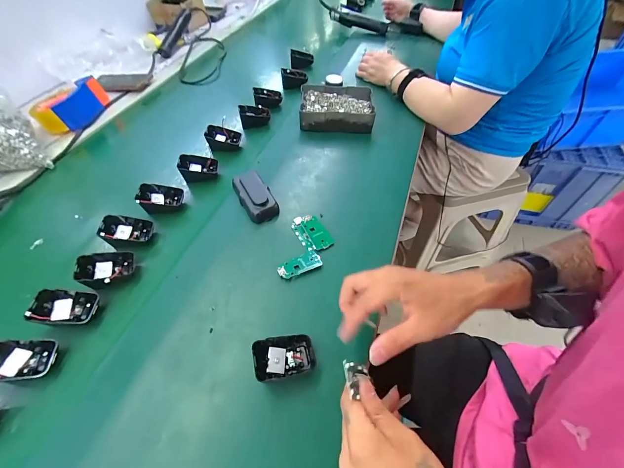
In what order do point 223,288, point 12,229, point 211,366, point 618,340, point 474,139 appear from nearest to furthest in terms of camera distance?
point 618,340 < point 211,366 < point 223,288 < point 12,229 < point 474,139

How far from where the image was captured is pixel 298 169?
0.552m

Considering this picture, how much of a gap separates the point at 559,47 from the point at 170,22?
1167mm

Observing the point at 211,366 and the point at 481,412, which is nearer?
the point at 211,366

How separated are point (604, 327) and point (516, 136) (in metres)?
0.606

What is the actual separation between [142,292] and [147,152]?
58.7 cm

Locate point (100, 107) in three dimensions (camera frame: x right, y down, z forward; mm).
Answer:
(-513, -308, 695)

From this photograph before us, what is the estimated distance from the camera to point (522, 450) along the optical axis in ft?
1.134

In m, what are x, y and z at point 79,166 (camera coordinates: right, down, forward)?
(-0.544, -0.157, 0.668)

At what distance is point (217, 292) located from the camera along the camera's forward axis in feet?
1.294

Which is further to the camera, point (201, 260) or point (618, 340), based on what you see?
point (201, 260)

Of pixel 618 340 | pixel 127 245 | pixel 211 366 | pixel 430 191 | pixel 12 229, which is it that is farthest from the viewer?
pixel 430 191

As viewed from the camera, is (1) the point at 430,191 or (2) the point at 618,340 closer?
(2) the point at 618,340

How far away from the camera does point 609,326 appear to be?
0.244 meters

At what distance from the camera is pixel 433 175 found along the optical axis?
796 mm

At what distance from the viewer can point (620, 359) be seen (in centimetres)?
22.4

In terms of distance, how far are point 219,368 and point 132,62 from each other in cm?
97.9

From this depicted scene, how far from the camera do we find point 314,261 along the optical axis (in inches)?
16.62

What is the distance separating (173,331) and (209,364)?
65mm

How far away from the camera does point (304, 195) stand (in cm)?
51.5

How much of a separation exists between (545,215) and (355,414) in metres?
1.498

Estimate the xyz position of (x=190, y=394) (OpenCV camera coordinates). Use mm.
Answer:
(-138, 182, 325)

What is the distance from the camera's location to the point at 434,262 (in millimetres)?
1061
